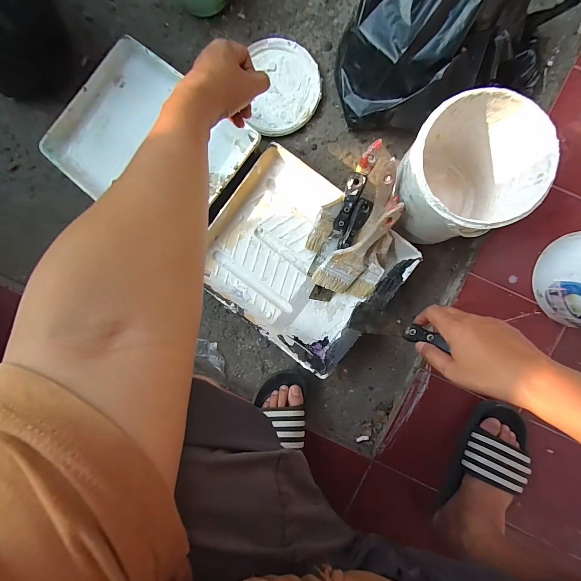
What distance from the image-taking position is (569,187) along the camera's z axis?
20.00 inches

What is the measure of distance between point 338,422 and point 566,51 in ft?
2.781

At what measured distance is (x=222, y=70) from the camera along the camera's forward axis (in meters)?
0.288

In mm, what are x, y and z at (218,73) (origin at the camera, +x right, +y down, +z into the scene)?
(-72, -216, 284)

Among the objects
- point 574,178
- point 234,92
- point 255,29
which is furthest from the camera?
point 255,29

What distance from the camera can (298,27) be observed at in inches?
22.23

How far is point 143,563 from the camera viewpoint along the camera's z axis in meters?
0.131

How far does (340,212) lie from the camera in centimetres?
49.0

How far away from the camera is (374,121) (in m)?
0.523

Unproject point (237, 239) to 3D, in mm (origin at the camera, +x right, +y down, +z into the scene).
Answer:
(-102, -99, 550)

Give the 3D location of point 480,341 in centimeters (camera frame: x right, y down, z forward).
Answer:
(19.3, 5.2, 28.8)

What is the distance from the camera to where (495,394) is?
274 millimetres

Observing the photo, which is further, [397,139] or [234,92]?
[397,139]

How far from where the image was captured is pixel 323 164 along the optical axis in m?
0.573

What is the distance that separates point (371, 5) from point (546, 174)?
373 millimetres

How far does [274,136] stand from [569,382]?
56.8 centimetres

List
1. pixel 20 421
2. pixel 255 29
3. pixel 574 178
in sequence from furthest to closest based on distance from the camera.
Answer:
pixel 255 29 → pixel 574 178 → pixel 20 421

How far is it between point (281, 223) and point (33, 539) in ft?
1.641

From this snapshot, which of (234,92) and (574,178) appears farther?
(574,178)

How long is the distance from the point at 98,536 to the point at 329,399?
0.518m

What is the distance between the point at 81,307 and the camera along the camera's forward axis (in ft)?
0.501

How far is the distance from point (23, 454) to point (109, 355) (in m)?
0.048
